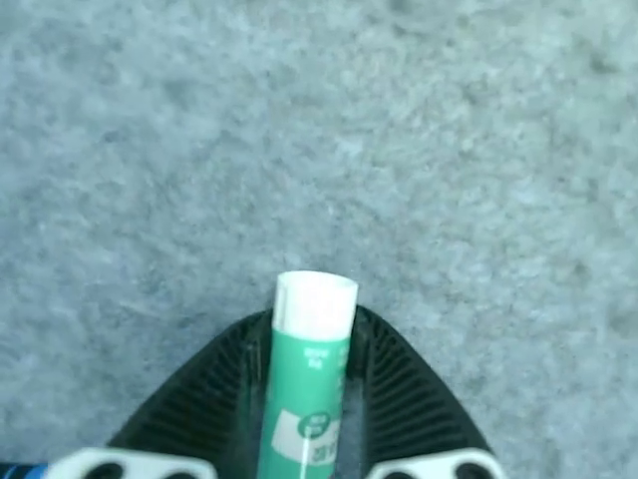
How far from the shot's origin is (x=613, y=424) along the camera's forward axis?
0.128 metres

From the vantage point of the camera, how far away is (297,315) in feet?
0.355

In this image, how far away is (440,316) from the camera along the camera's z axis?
0.413ft

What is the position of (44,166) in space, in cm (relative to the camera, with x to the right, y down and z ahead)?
(-8.0, -2.1, 12.5)

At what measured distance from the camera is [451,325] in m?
0.126

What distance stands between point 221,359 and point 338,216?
0.048 metres

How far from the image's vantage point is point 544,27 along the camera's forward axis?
11.6cm

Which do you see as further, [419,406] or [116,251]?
[116,251]

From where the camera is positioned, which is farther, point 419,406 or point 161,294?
point 161,294

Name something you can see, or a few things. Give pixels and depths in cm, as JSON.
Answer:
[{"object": "grey carpet", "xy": [478, 140], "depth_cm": 12.0}, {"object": "green glue stick", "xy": [307, 383], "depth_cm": 10.8}]

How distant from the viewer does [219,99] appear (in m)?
0.121

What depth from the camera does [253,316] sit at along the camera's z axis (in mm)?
122

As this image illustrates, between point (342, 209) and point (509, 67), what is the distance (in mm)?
57

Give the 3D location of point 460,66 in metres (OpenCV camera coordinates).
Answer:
(0.034, -0.045, 0.118)

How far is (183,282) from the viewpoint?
0.128 meters

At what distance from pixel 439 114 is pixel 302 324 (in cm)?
6.5

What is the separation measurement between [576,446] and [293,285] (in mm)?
95
